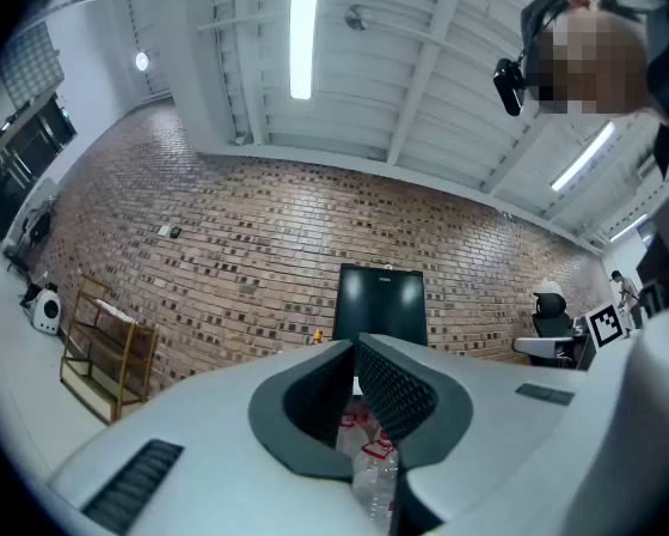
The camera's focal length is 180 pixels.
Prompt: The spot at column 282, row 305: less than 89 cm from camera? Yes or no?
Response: No.

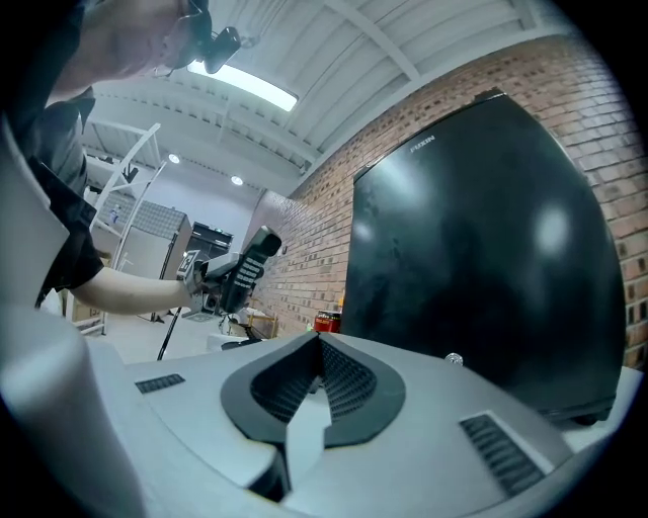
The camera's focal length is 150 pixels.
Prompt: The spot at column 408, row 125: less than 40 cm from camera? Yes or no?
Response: No.

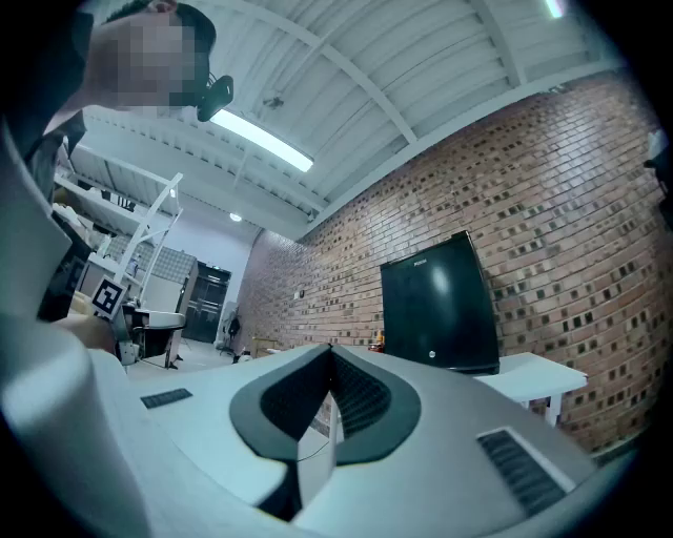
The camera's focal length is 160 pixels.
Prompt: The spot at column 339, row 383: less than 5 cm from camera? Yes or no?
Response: No.

